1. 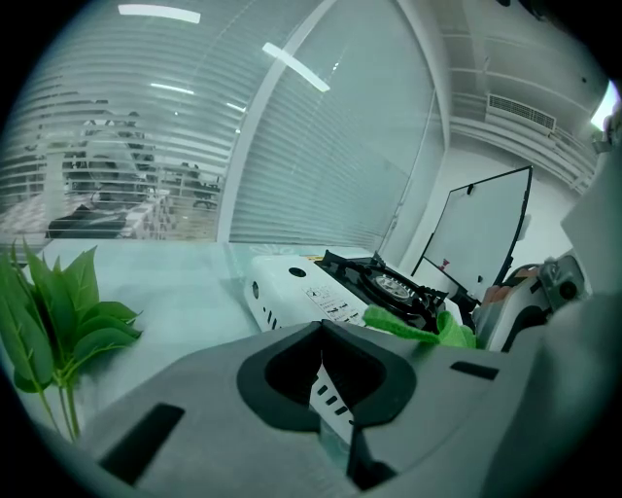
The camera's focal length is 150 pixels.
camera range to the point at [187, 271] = 21.0 centimeters
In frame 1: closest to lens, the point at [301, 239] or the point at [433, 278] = the point at [301, 239]
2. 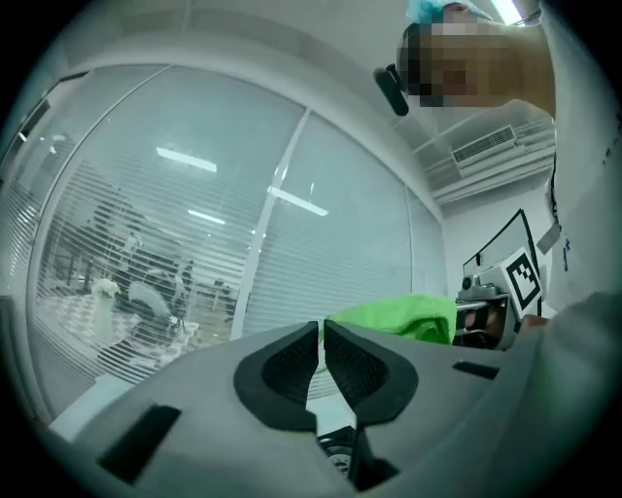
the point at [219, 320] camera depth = 39.9 centimeters
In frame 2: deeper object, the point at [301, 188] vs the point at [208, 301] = the point at [301, 188]
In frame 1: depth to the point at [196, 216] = 29.7 centimeters
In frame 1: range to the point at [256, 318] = 16.9 centimeters
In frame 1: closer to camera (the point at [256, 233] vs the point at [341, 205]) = the point at [256, 233]
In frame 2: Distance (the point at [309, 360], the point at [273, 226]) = 52.4 centimeters
